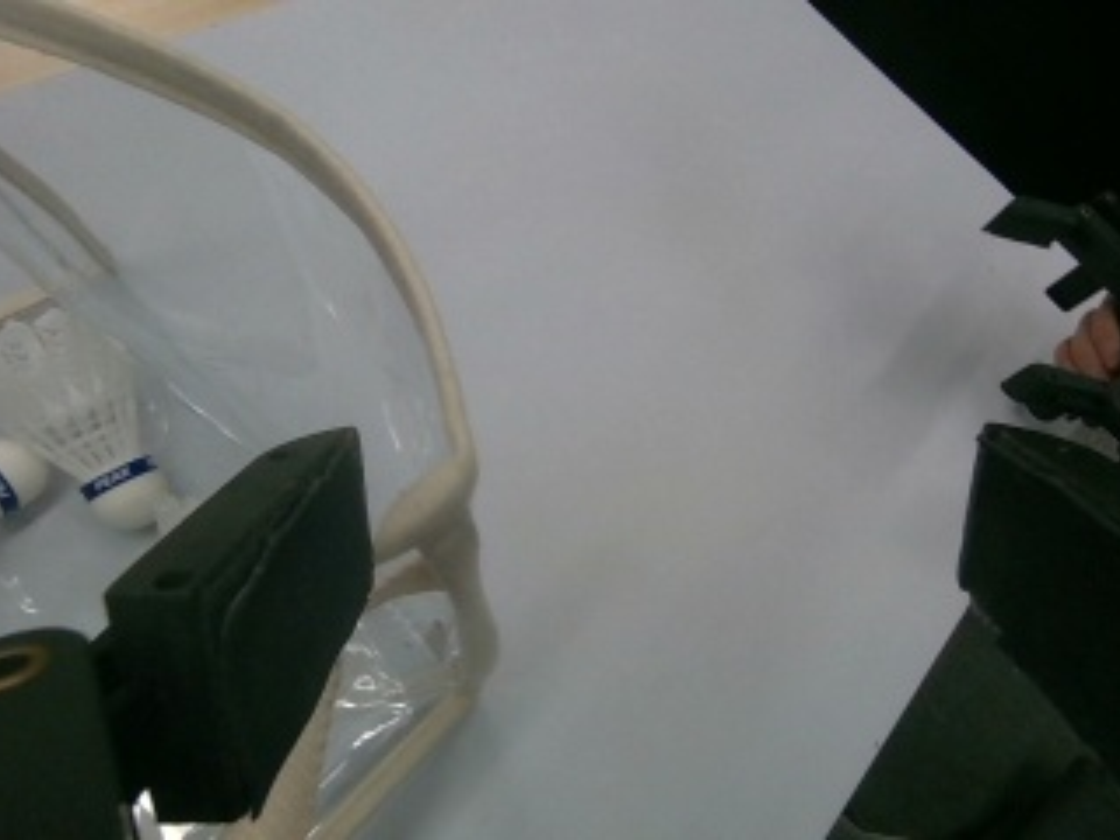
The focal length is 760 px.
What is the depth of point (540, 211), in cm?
42.1
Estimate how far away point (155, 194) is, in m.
0.352
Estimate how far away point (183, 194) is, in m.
0.357
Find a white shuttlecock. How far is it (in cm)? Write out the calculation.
Pixel: (43, 376)
Endpoints: (42, 452), (125, 353)
Size in the image = sqrt((125 - 42)^2 + (452 - 353)^2) = 129 px
Real size ≈ 4.6 cm
Depth = focal length * real size / size in the image = 760 * 4.6 / 129 = 27.1 cm
